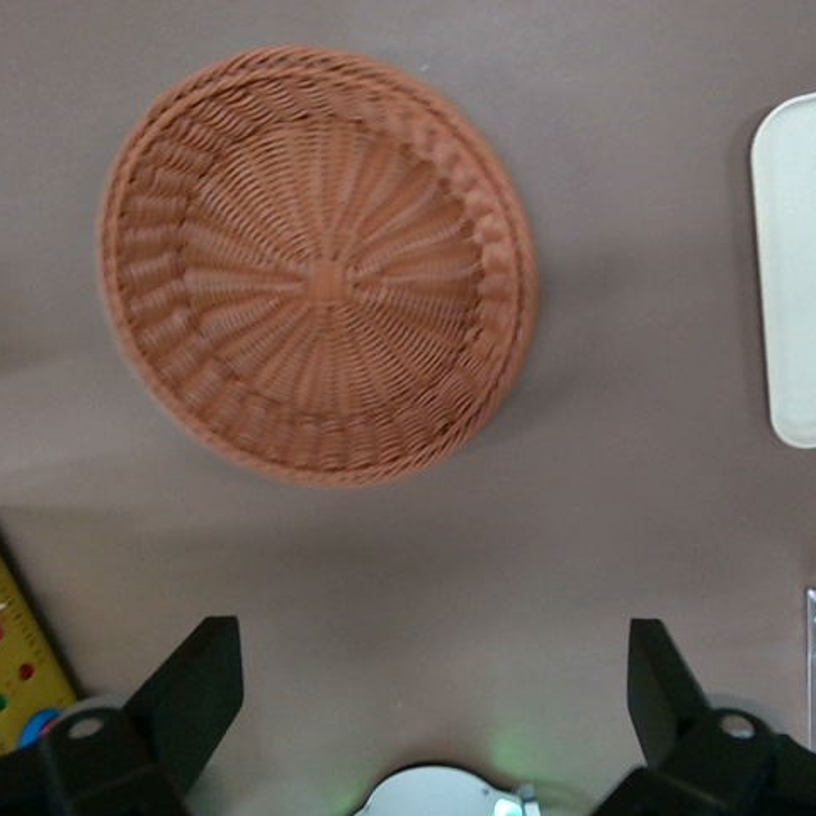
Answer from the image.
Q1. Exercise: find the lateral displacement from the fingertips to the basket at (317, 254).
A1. 110 millimetres left

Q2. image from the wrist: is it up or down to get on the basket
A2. Up

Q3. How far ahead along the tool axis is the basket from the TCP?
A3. 335 millimetres

